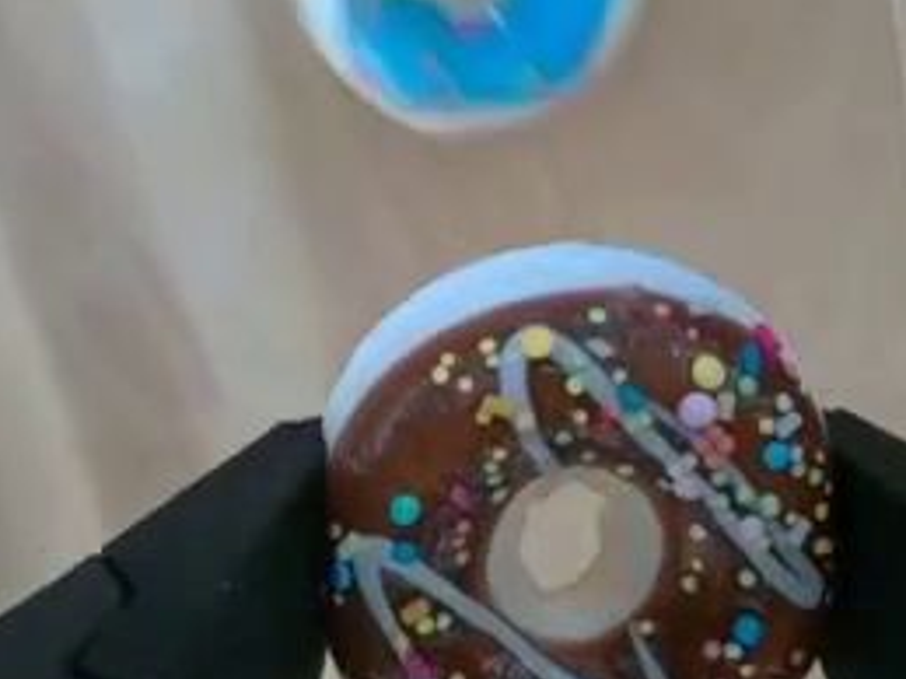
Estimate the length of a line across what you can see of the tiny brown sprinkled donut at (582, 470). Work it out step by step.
Physical span: about 4.0 cm
Edge pixels: (335, 536), (828, 528)
Apparent span = sqrt((828 - 335)^2 + (536 - 528)^2) = 493 px
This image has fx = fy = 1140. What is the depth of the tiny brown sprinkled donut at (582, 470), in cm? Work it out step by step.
Distance = focal length * physical span / apparent span = 1140 * 4.0 / 493 = 9.2 cm
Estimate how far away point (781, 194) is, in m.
0.174
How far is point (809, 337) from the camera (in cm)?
18.0
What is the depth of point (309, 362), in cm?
18.4
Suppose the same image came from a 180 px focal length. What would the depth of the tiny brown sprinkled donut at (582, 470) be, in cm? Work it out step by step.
Distance = focal length * physical span / apparent span = 180 * 4.0 / 493 = 1.5 cm
